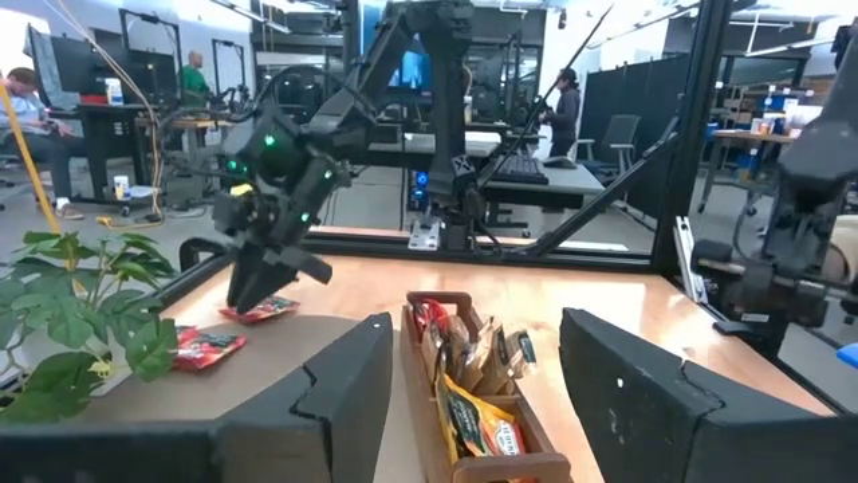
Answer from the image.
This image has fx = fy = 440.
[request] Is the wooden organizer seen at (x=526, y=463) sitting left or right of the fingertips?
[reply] Right.
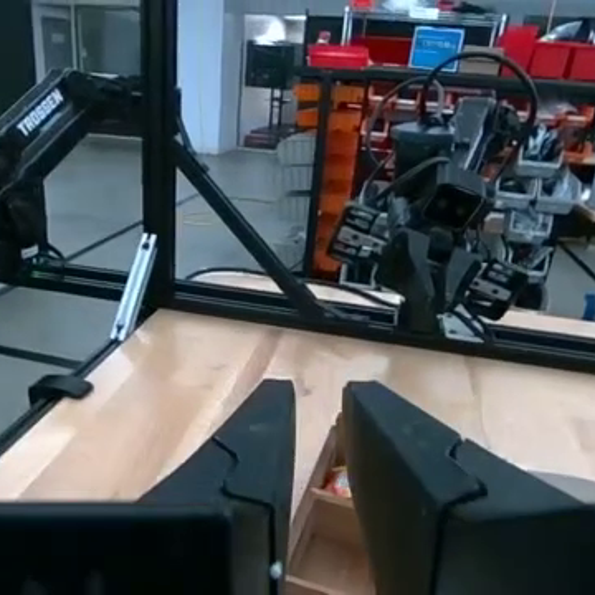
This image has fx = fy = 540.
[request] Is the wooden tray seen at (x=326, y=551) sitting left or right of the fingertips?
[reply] Right.
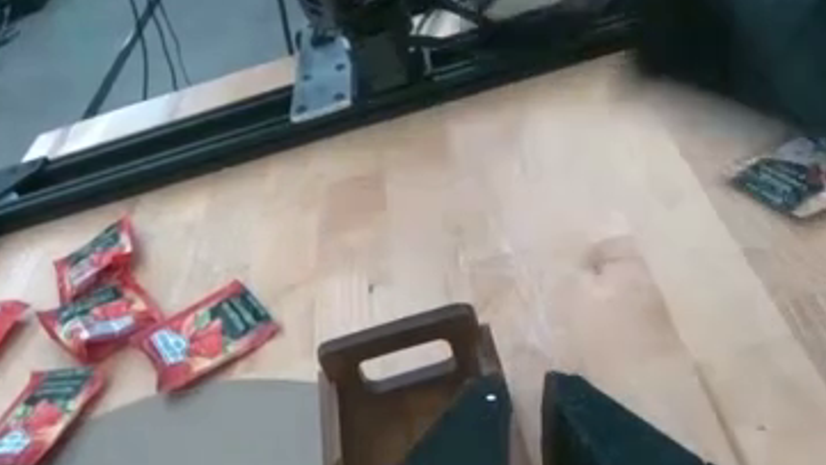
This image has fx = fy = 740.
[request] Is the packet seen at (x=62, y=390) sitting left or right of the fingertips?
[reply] Left.
